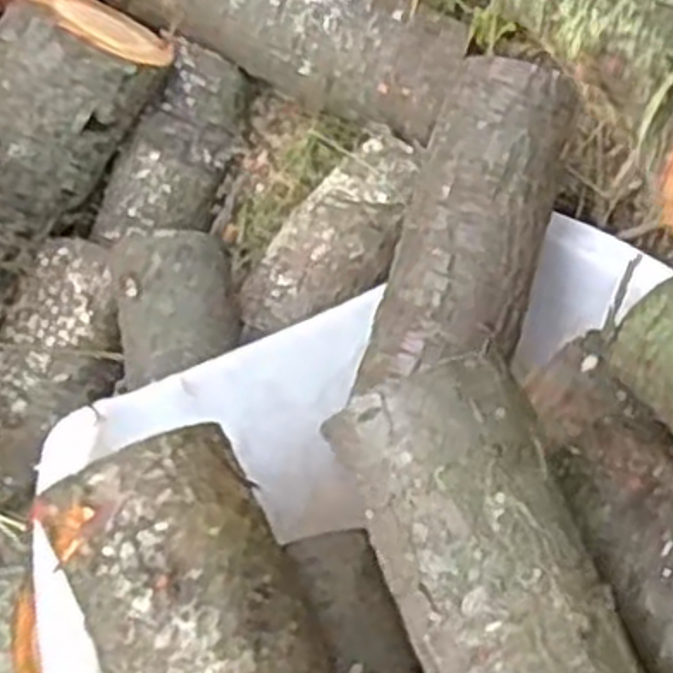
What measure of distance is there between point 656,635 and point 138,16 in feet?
1.533

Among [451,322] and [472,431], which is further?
[451,322]

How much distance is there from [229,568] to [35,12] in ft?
1.067

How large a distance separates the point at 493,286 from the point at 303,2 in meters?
0.216

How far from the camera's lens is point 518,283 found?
560mm

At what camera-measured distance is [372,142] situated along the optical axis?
0.668 meters

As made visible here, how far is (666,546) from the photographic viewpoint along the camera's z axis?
43.6 centimetres

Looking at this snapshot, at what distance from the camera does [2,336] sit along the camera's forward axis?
658 mm

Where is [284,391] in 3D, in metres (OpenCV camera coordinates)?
(-0.025, 0.028, 0.586)

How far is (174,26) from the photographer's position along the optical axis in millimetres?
675

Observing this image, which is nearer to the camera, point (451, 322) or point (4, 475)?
point (451, 322)

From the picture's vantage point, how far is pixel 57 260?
0.665m

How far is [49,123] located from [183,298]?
0.131 metres

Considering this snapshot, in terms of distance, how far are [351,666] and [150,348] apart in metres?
0.193

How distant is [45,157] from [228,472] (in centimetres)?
25.7

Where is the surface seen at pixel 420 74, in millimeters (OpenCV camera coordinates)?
(49, -151, 634)

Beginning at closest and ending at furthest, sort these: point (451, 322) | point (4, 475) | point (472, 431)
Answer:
point (472, 431), point (451, 322), point (4, 475)

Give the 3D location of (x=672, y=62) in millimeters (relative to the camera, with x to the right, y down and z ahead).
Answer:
(90, -74, 287)

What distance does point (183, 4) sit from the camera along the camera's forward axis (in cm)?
66.1

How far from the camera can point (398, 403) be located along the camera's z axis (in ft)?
1.312

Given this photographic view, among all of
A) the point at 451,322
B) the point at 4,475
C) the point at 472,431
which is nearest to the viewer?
the point at 472,431

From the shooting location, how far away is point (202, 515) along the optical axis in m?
0.459
